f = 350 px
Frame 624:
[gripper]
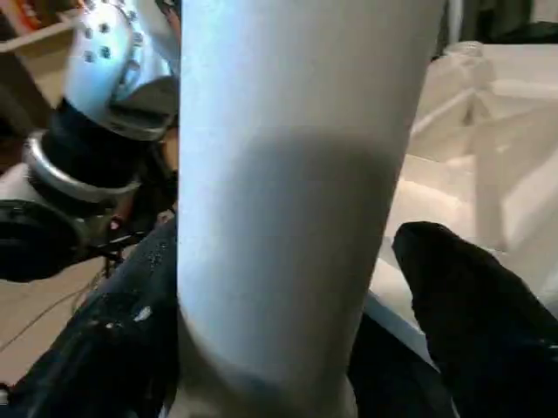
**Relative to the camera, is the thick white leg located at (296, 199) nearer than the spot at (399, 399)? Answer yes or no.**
yes

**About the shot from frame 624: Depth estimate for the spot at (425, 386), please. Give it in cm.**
18.6

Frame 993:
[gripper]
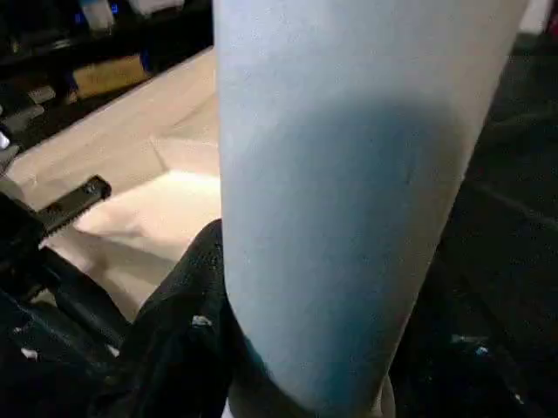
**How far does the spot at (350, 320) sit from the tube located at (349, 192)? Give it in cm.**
2.5

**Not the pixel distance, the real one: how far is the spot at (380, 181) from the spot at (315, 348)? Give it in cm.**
3.5

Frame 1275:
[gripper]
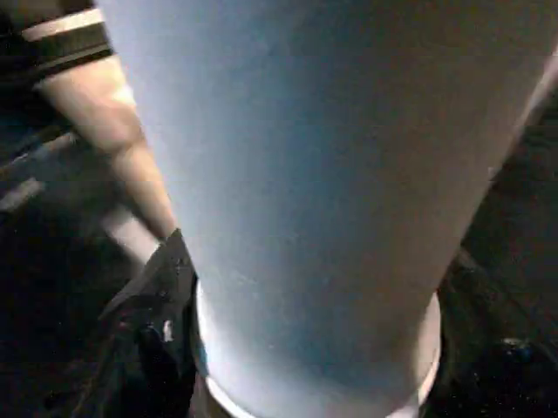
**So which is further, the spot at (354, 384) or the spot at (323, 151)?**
spot at (354, 384)

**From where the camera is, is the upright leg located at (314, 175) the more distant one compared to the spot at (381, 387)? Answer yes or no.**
no

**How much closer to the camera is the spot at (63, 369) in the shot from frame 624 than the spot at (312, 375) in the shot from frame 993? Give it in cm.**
2.1

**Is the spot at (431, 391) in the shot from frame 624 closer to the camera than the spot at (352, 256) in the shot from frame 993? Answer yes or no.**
no

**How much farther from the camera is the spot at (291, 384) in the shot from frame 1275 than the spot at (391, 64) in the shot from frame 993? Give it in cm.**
3.3

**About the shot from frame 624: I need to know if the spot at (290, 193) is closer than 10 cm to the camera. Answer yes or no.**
yes

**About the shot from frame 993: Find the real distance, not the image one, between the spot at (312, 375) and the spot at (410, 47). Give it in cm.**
6.0

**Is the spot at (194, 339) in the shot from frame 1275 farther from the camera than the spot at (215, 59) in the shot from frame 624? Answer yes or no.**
yes

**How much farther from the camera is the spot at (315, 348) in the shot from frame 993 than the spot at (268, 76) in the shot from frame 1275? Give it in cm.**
2.7

